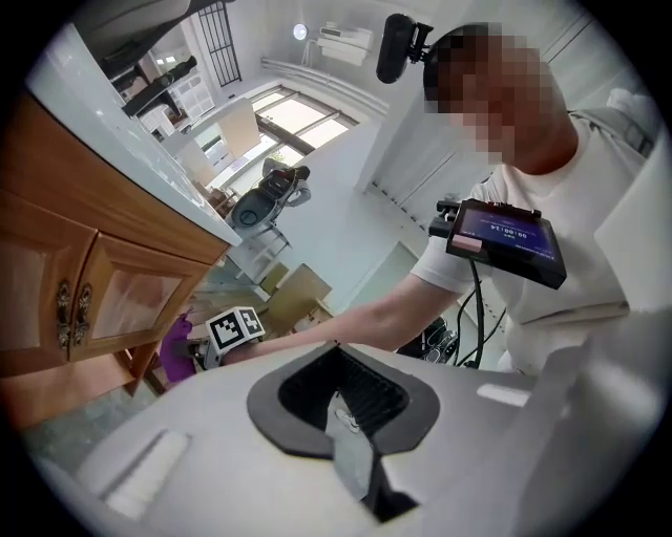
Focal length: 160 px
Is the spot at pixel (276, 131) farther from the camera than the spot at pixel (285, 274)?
yes
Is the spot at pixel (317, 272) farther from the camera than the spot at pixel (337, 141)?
no
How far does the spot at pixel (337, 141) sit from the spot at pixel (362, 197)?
Straight-line distance, the spot at pixel (362, 197) to the spot at pixel (337, 141): 1.57 m.
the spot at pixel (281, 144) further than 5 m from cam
no
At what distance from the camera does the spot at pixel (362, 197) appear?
In this image, the depth of the spot at pixel (362, 197) is roughly 2.89 m.
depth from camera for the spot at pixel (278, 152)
The spot at pixel (278, 152) lies at roughly 3.11 m from the camera.
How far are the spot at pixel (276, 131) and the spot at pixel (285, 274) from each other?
The estimated distance from the spot at pixel (285, 274) to the spot at pixel (276, 131) is 3.60 m.
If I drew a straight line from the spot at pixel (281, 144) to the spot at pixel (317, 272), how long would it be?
distance from the spot at pixel (281, 144) to the spot at pixel (317, 272) is roughly 3.23 m
